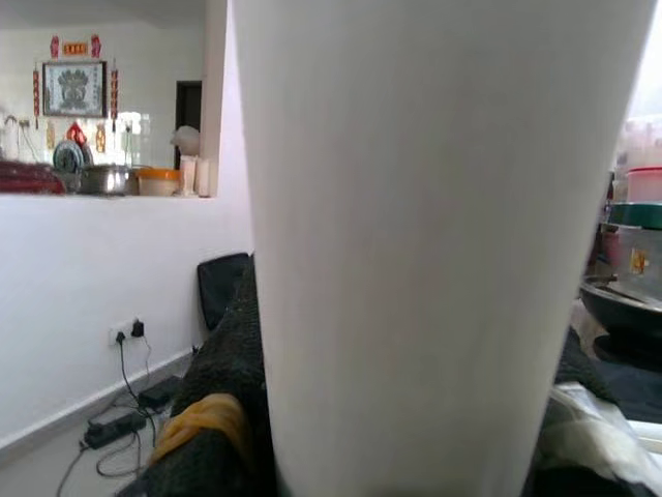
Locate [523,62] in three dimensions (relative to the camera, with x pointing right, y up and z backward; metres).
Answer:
(0.020, 0.019, -0.043)

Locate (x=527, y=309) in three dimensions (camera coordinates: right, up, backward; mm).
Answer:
(24, -8, -53)

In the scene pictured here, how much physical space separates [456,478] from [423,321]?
0.03 m

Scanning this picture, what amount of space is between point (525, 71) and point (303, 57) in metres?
0.02

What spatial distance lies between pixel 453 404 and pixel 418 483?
1.6cm

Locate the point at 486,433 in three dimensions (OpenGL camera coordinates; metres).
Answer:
(0.022, -0.027, -0.060)

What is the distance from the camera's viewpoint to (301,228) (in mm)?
53

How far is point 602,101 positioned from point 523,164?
1.1cm

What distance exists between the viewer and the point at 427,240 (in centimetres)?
4.9

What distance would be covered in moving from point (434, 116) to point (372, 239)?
0.01m

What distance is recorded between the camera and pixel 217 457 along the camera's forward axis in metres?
0.06

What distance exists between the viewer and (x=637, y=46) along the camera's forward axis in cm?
4.5

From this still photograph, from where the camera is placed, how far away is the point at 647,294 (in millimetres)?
874

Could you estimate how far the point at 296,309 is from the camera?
5.8 cm

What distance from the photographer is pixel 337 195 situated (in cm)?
5.0

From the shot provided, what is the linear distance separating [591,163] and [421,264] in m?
0.02

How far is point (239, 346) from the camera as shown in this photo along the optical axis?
7.2cm

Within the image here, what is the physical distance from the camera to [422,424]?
0.06m
